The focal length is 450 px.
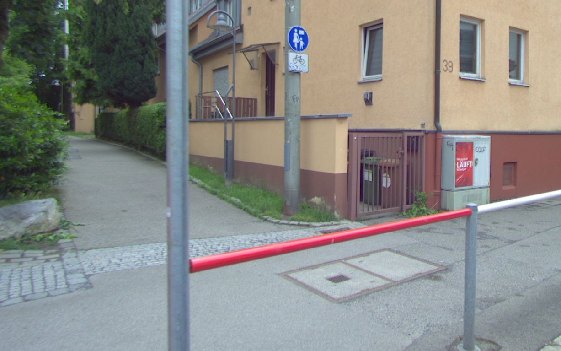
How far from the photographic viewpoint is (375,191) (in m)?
8.96

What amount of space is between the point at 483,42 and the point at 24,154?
8733mm

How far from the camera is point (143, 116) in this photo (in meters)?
14.8

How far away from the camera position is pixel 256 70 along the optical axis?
14364mm

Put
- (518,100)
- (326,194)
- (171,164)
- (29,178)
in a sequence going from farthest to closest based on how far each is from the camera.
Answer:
(171,164) > (518,100) > (29,178) > (326,194)

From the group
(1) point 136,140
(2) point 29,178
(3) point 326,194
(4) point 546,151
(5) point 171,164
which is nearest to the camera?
(3) point 326,194

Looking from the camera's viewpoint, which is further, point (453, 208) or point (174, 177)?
point (174, 177)

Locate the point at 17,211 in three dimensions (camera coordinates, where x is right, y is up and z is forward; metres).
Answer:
(-3.18, -0.40, 6.07)

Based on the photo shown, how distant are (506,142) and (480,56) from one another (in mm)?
1932

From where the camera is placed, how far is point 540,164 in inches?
402

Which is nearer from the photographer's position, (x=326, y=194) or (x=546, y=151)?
(x=326, y=194)

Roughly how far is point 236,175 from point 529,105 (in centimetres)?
697

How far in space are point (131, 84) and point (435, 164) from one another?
11.1 metres

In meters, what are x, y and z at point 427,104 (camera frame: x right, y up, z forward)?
(2.80, 1.30, 8.32)

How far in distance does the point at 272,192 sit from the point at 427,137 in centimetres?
314

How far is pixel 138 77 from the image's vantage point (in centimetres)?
1562

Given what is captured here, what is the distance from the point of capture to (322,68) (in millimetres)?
11212

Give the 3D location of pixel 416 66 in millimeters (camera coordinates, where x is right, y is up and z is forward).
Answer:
(2655, 2052, 8506)

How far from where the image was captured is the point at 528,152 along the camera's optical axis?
9906mm

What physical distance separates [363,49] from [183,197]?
16.3ft

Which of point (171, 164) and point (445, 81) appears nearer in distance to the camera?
point (445, 81)

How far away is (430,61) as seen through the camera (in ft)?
26.9

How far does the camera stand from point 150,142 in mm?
14634
